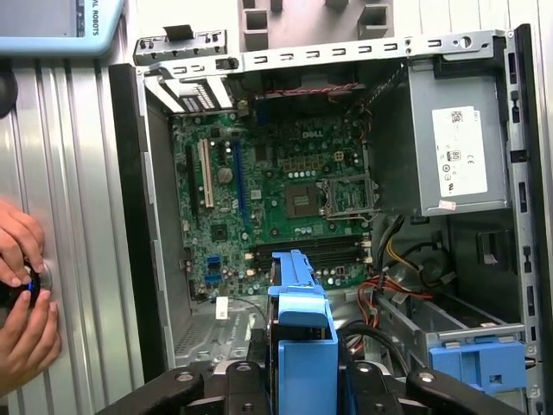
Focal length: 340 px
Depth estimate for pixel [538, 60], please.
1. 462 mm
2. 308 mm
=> 1
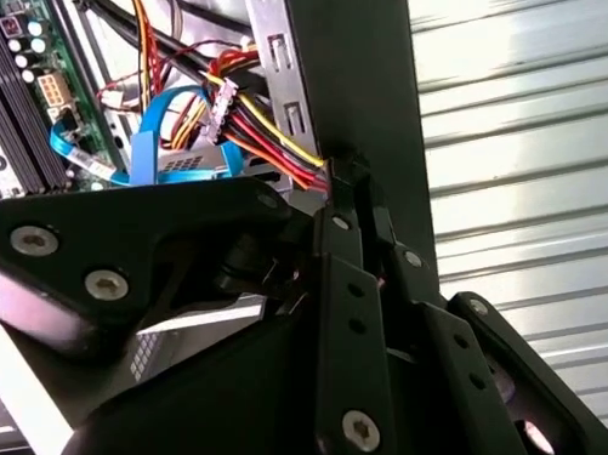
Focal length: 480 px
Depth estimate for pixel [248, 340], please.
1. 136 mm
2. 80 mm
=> 2
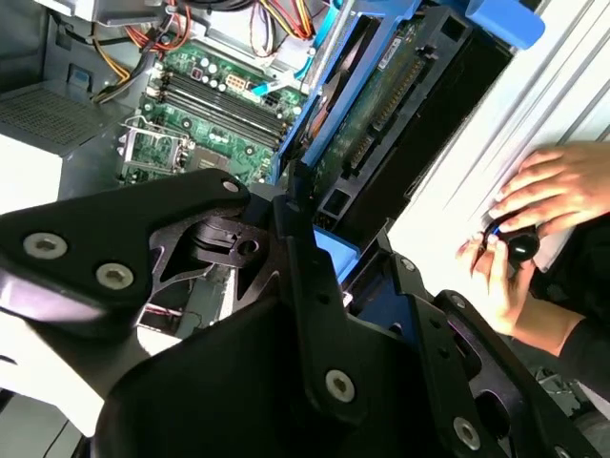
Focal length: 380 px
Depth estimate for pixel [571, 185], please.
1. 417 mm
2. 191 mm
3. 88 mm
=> 1
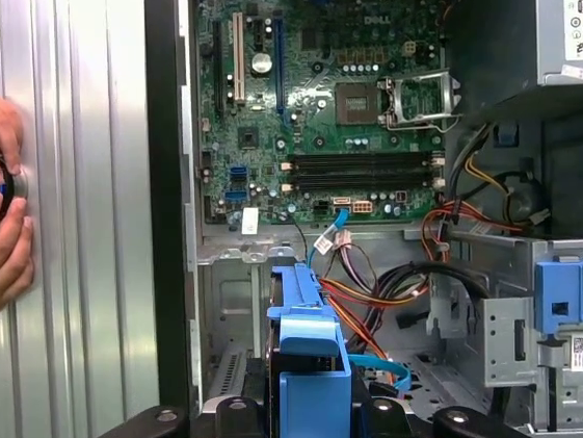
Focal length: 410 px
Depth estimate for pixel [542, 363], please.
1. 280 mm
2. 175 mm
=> 1
